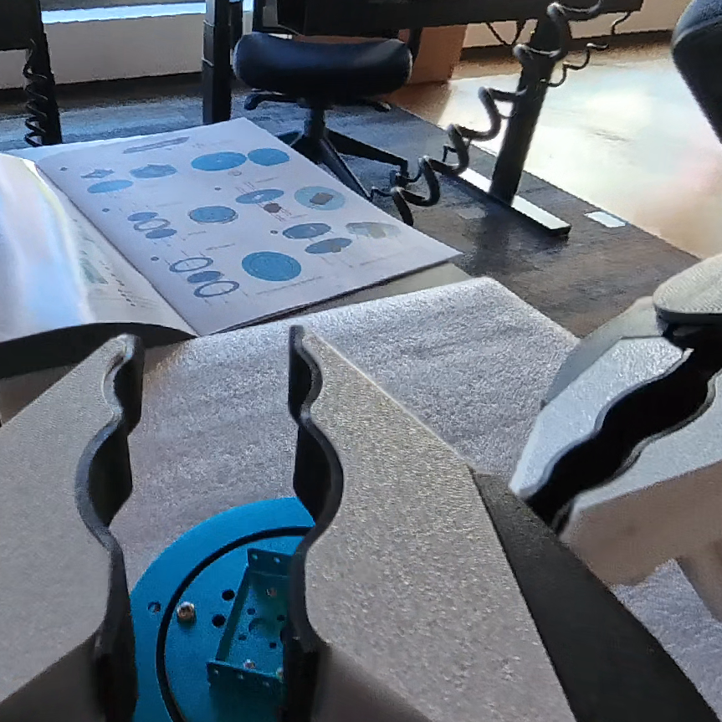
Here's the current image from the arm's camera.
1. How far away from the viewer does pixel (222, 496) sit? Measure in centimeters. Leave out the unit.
27
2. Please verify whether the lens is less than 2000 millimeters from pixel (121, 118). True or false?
false
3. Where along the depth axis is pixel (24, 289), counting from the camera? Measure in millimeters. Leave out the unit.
331
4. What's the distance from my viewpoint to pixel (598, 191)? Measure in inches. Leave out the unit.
104
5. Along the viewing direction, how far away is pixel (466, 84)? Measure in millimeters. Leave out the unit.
3648
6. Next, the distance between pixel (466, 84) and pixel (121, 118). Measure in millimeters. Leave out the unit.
1758
